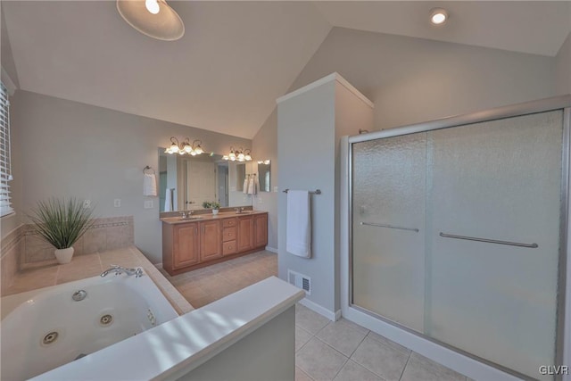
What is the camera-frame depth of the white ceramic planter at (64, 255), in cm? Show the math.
Edge pixels: (54, 252), (74, 252)
Real size across the view ≈ 21.1 cm
Size in the image = 74 - 54 = 20 px
Focal length ≈ 210 px
Distance = focal length * real size / size in the image = 210 * 21.1 / 20 = 221.6 cm
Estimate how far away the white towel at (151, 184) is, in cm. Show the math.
Edge pixels: (150, 173), (150, 196)
Real size across the view ≈ 32.7 cm
Size in the image = 196 - 173 = 23 px
Distance = focal length * real size / size in the image = 210 * 32.7 / 23 = 298.6 cm
